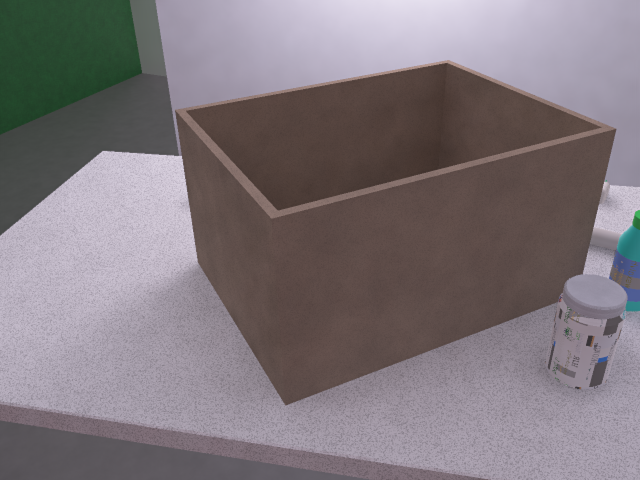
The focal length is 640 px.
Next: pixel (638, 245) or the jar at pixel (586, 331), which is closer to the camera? jar at pixel (586, 331)
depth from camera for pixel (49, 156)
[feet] 11.5
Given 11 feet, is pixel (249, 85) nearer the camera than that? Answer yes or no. Yes
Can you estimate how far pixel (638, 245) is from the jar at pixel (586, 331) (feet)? 0.6
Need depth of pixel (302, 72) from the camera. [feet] 4.6
